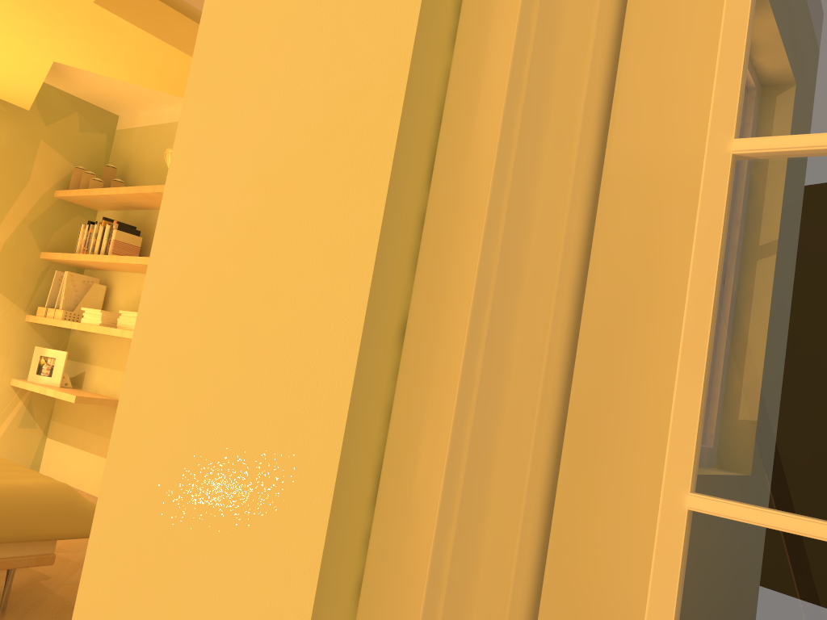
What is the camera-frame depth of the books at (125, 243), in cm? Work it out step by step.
Opposite edges: (109, 241), (140, 248)
Actual size across the view ≈ 18.3 cm
Apparent size = √((140 − 109)² + (248 − 241)²) = 32 px
Focal length ≈ 720 px
Distance from the camera = focal length × actual size / apparent size = 720 × 18.3 / 32 = 411.8 cm
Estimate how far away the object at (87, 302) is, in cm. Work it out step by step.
Opposite edges: (55, 318), (105, 286)
Actual size across the view ≈ 36.5 cm
Apparent size = √((105 − 55)² + (318 − 286)²) = 59 px
Distance from the camera = focal length × actual size / apparent size = 720 × 36.5 / 59 = 445.4 cm
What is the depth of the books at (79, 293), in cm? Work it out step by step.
Opposite edges: (56, 302), (102, 302)
Actual size across the view ≈ 28.1 cm
Apparent size = 102 − 56 = 46 px
Distance from the camera = focal length × actual size / apparent size = 720 × 28.1 / 46 = 439.8 cm
